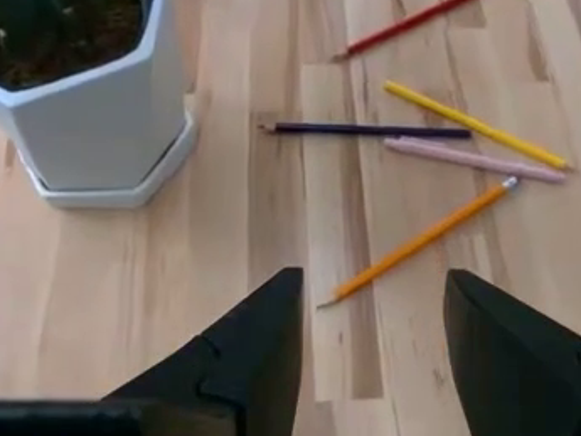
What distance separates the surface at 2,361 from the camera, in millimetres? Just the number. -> 371
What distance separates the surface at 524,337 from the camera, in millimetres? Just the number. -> 75
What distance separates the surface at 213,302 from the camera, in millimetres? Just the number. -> 387
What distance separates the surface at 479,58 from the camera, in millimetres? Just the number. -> 481
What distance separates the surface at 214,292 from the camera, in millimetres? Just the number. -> 390
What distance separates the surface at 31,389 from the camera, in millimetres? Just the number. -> 363
